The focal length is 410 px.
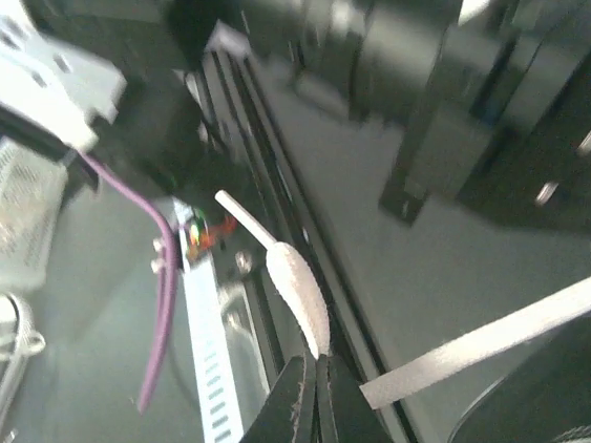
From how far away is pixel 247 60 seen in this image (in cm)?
55.4

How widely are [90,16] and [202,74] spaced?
1.520ft

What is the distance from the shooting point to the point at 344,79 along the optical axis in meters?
0.146

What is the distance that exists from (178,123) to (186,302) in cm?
17.3

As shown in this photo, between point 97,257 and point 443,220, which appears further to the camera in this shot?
point 97,257

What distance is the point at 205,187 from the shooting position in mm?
365

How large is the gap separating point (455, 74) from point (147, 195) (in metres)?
0.303

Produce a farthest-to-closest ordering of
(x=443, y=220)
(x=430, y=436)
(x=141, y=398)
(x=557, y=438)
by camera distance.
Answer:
(x=141, y=398) > (x=443, y=220) > (x=430, y=436) > (x=557, y=438)

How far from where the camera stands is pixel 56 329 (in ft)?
1.825

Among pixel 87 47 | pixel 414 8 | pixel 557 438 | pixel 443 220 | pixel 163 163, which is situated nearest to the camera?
pixel 414 8

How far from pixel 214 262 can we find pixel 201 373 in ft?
0.321

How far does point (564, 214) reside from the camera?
0.421 feet

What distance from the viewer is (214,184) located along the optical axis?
370mm

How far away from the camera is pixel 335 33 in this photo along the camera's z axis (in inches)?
5.40

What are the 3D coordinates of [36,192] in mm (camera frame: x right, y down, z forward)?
(-419, -47, 668)

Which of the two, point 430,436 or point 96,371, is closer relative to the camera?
point 430,436

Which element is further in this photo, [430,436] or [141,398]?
[141,398]

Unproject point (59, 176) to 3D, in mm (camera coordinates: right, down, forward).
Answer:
(-411, -78, 721)

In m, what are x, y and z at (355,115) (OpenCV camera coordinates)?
(0.023, -0.041, 0.160)

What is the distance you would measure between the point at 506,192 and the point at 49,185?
0.746m

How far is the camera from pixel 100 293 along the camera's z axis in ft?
1.703

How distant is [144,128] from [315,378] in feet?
0.885

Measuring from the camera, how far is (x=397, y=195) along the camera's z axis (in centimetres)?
12.9
